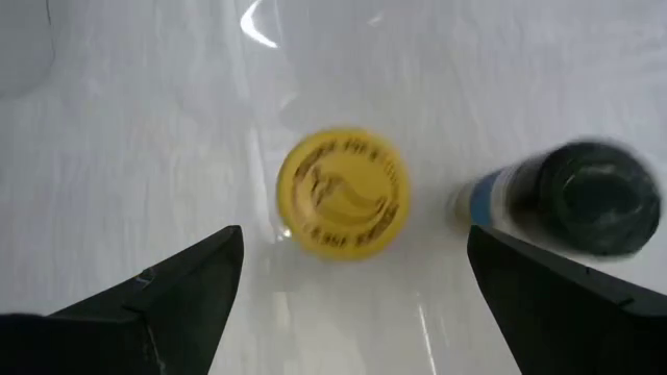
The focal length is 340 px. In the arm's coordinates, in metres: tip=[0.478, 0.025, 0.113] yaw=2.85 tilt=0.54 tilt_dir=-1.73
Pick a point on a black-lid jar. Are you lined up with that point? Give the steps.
Black-lid jar: at (593, 201)
Where the gripper would land: (363, 244)
Error right in the picture ≈ 0.082 m
Error up in the picture ≈ 0.014 m
Picture right, in the arm's axes = (cos(yaw), sin(yaw)) = (cos(2.85), sin(2.85)) = (-0.958, 0.287)
Picture up, in the arm's axes = (-sin(yaw), cos(yaw)) = (-0.287, -0.958)
Move = error right · picture right + error up · picture up = 0.082 · (-0.958, 0.287) + 0.014 · (-0.287, -0.958) = (-0.083, 0.010) m
Goal = tip + move = (0.478, 0.025) + (-0.083, 0.010) = (0.395, 0.035) m
Length of the move = √((-0.083)² + 0.010²) = 0.084 m
Lined up (within 0.02 m)? 0.084 ≥ 0.02, so no
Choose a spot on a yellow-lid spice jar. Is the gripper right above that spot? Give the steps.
Yellow-lid spice jar: at (343, 193)
Where the gripper would land: (363, 244)
Error right in the picture ≈ -0.006 m
Error up in the picture ≈ 0.017 m
Picture right, in the arm's axes = (cos(yaw), sin(yaw)) = (cos(2.85), sin(2.85)) = (-0.958, 0.287)
Picture up, in the arm's axes = (-sin(yaw), cos(yaw)) = (-0.287, -0.958)
Move = error right · picture right + error up · picture up = -0.006 · (-0.958, 0.287) + 0.017 · (-0.287, -0.958) = (0.001, -0.018) m
Goal = tip + move = (0.478, 0.025) + (0.001, -0.018) = (0.479, 0.007) m
Length of the move = √(0.001² + (-0.018)²) = 0.018 m
Lined up (within 0.02 m)? 0.018 < 0.02, so yes
